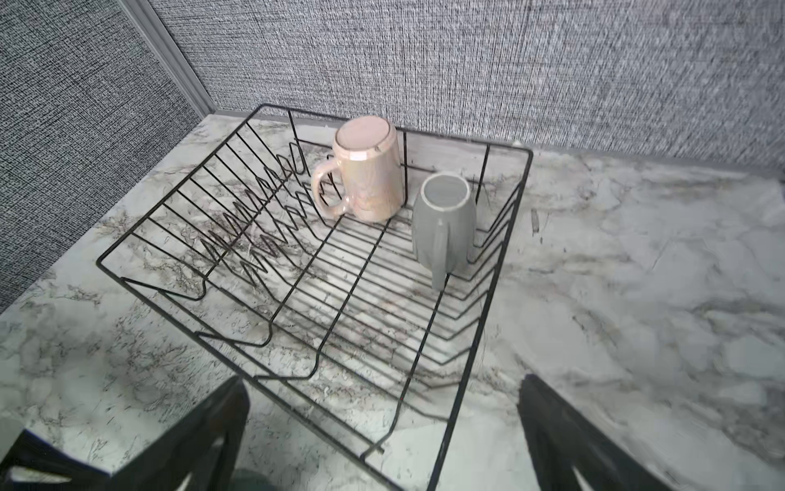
In the unaltered camera image, is the thick loop handle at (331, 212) to the right or left of the gripper?
Left
Hand placement for shoving the thick loop handle toward the gripper: left or right side of it, from the camera's view?
Left
